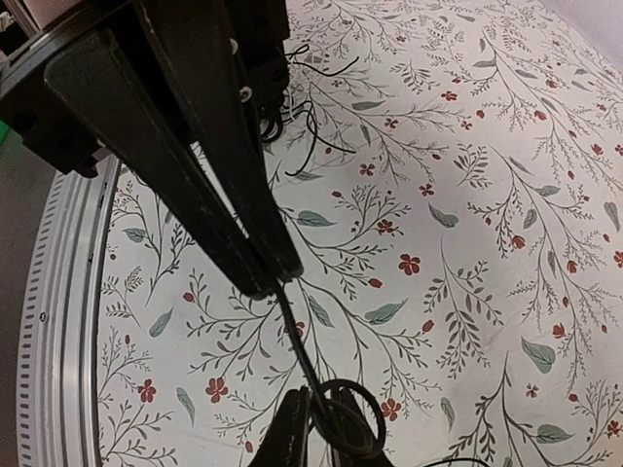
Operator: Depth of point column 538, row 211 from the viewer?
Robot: 237 mm.
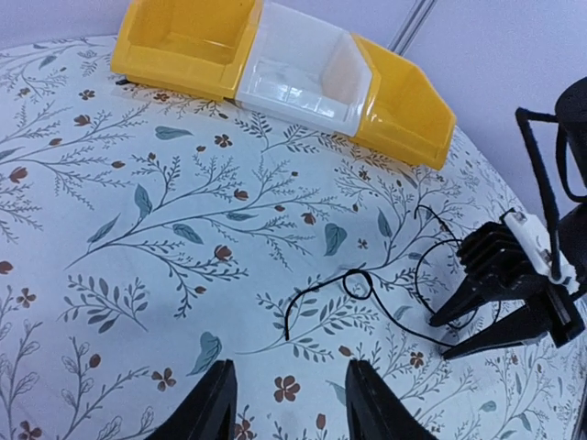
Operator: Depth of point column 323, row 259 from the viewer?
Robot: 226 mm.
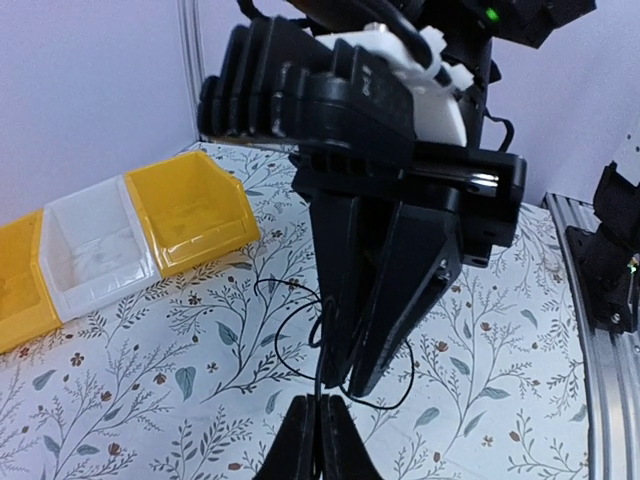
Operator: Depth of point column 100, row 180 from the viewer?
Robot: 519 mm.
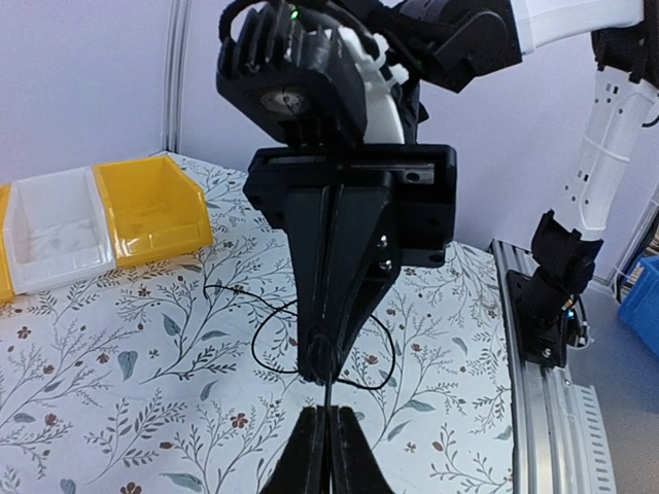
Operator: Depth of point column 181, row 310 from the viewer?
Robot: 338 mm.
